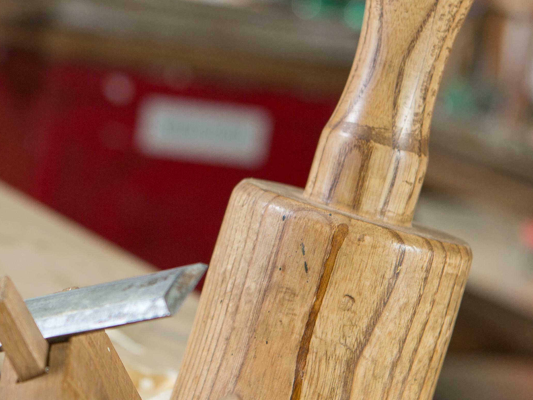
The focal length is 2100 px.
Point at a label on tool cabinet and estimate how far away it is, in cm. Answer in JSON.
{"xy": [202, 130], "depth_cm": 334.5}
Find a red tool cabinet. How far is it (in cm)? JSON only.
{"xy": [103, 133], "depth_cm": 331.1}
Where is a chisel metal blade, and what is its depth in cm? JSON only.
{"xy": [46, 316], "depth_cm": 88.3}
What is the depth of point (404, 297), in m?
0.969
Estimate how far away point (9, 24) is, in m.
3.259
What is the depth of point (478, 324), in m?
3.686
